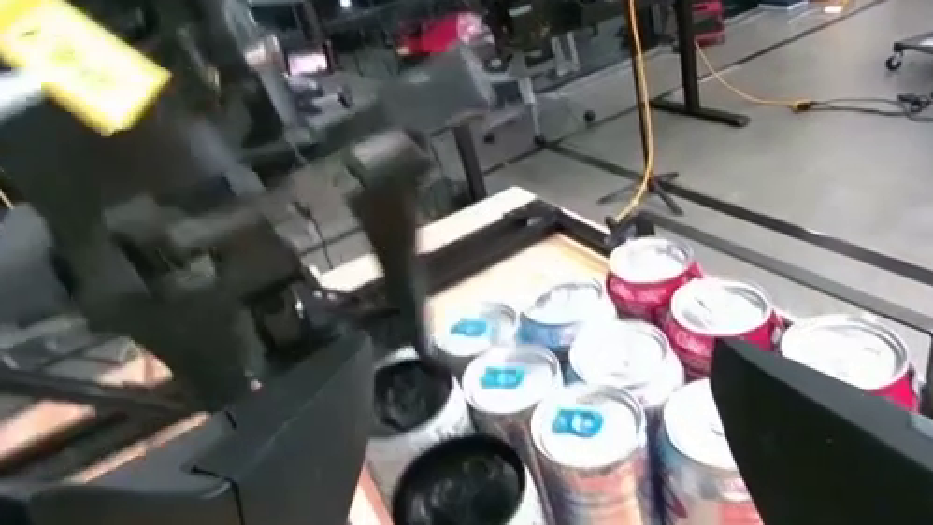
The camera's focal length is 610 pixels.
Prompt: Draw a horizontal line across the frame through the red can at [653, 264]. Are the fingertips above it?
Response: No.

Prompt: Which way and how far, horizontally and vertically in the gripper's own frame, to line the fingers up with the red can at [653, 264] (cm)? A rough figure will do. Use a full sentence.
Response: It's 9 cm to the right and 9 cm down in the gripper's frame.

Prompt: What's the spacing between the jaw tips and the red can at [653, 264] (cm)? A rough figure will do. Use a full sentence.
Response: The Euclidean distance from the gripper fingertips to the red can at [653, 264] is 30 cm.

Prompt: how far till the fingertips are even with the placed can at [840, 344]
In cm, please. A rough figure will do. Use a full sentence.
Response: The fingertips would draw level with the placed can at [840, 344] after a forward move of 17 cm.

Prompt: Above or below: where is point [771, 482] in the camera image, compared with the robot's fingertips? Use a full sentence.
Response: In the camera image, point [771, 482] is below the robot's fingertips.

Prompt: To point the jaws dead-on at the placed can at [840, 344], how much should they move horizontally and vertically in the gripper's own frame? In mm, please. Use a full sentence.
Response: It's 155 mm to the right and 90 mm down in the gripper's frame.

